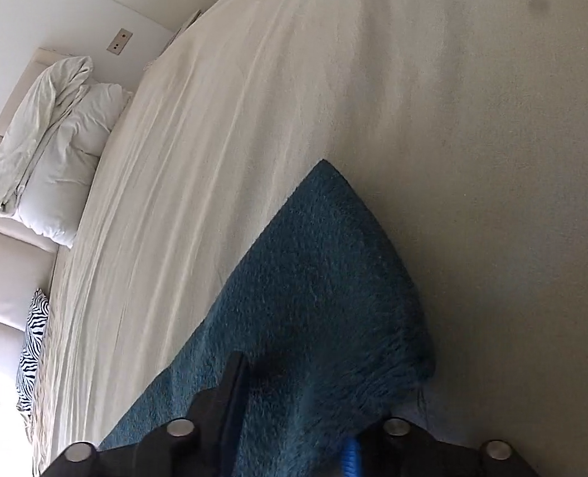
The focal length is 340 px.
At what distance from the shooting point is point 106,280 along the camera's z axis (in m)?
0.348

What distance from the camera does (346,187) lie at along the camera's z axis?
124 mm

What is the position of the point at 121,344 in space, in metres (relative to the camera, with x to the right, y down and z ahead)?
(-0.145, 0.086, 0.252)

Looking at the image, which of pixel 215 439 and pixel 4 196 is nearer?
pixel 215 439

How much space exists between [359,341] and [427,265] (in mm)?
32

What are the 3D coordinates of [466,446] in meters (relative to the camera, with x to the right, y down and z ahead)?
(0.047, 0.054, 0.070)

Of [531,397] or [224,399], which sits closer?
[531,397]

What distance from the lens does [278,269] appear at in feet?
0.411

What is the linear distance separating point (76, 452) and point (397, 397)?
82 millimetres

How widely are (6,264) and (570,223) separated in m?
1.955

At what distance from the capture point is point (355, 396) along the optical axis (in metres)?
0.083

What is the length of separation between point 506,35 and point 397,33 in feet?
0.202

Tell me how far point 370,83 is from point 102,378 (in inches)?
12.57

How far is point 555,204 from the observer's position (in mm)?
75

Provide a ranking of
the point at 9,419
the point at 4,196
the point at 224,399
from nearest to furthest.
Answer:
the point at 224,399 → the point at 4,196 → the point at 9,419

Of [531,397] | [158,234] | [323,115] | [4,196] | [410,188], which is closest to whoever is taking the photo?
[531,397]

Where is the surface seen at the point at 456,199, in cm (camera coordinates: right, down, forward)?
(5.1, -1.3, 10.0)

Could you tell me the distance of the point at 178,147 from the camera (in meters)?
0.307

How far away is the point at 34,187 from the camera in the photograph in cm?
85.9

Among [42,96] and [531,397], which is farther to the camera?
[42,96]

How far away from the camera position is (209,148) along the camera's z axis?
0.249 m

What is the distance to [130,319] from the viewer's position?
249 millimetres

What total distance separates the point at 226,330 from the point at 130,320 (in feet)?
0.532
